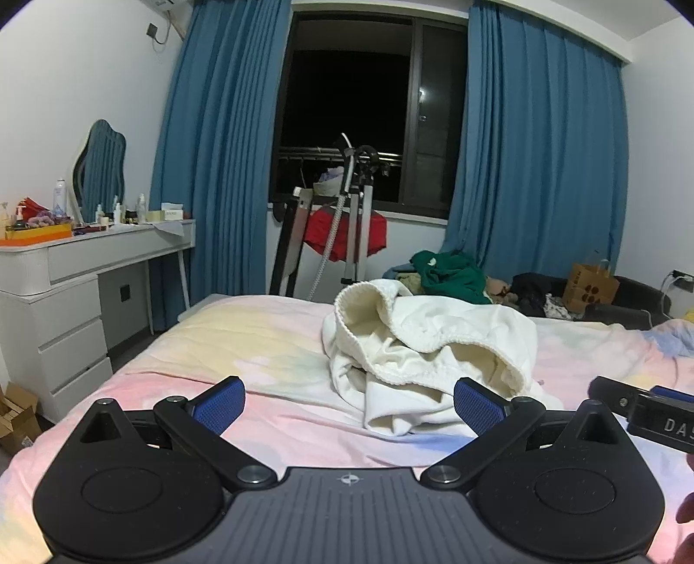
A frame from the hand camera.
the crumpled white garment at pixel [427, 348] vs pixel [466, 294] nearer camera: crumpled white garment at pixel [427, 348]
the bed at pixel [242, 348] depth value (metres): 0.52
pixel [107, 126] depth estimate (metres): 1.20
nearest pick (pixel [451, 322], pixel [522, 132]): pixel [451, 322]
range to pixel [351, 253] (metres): 1.55
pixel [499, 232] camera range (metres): 1.79
